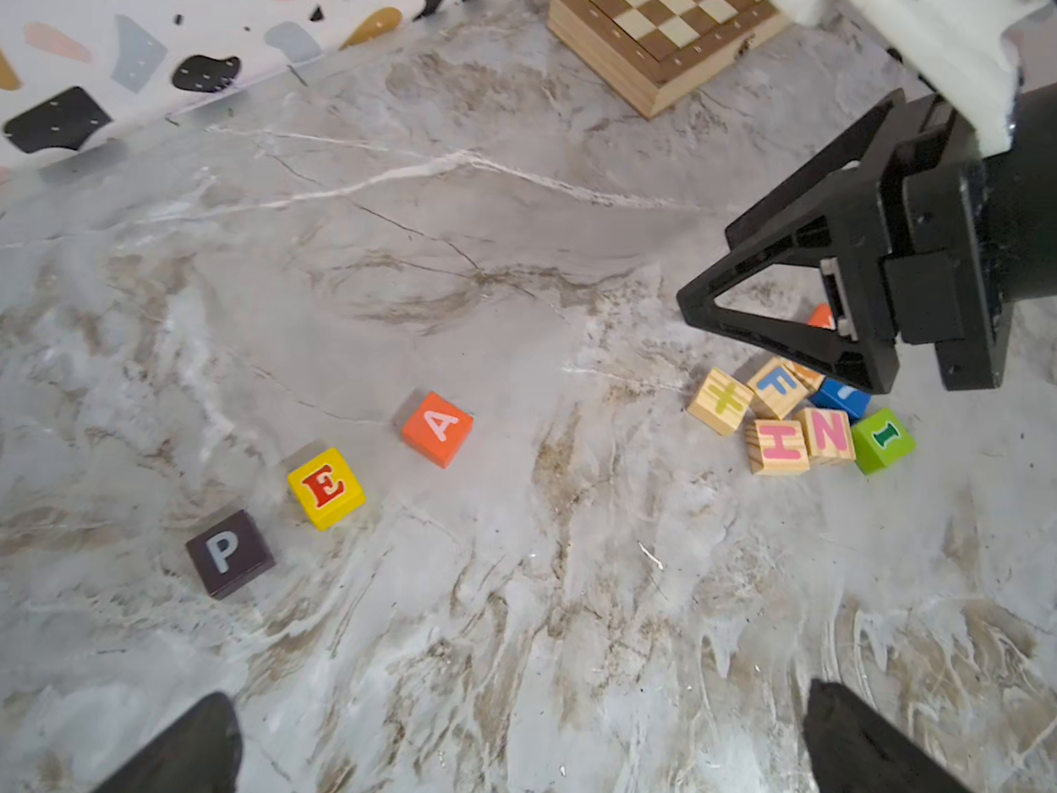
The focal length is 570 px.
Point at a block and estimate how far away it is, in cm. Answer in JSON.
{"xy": [325, 485], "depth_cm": 29.3}
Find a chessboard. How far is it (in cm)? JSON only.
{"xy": [664, 17], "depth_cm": 45.8}
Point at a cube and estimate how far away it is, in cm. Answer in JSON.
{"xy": [884, 440], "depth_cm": 35.0}
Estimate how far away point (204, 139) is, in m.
0.39
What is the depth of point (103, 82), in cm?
37.4
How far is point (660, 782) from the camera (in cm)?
28.1
